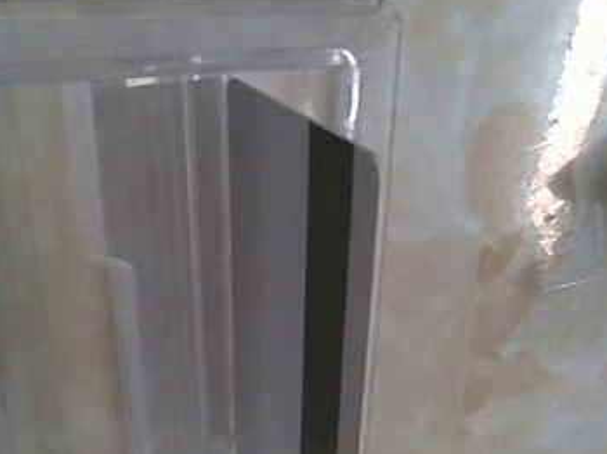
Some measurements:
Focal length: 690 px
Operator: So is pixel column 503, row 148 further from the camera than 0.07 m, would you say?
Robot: Yep.
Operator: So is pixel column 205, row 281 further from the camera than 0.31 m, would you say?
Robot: Nope.
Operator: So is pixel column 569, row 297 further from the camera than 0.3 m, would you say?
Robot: Nope.
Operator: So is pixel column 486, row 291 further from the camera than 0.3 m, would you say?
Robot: Nope.
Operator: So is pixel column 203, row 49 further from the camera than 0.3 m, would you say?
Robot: Nope.
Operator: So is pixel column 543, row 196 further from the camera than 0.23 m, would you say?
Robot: Nope.
